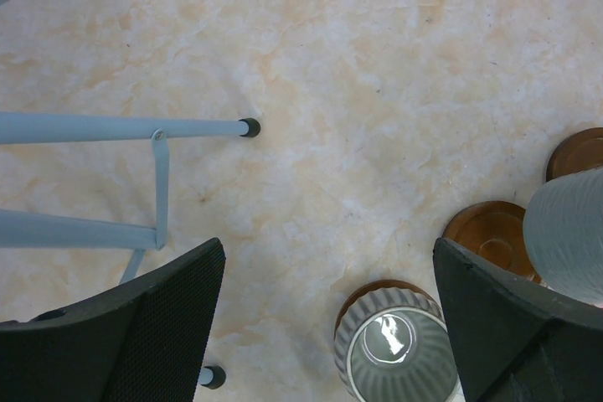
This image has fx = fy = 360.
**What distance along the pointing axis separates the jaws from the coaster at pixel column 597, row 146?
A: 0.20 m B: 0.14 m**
A: 0.20 m

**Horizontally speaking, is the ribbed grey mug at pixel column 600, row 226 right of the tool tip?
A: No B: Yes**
B: Yes

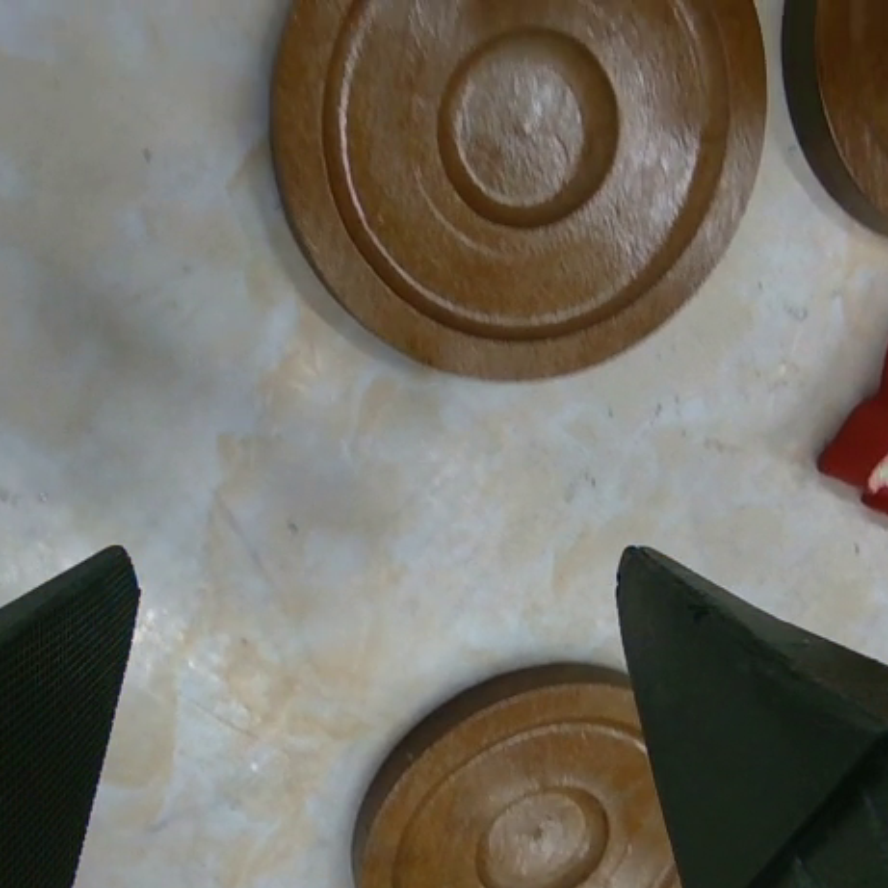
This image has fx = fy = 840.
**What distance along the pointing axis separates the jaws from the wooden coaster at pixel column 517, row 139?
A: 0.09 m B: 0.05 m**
A: 0.09 m

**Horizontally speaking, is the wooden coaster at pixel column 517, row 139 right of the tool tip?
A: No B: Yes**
B: Yes

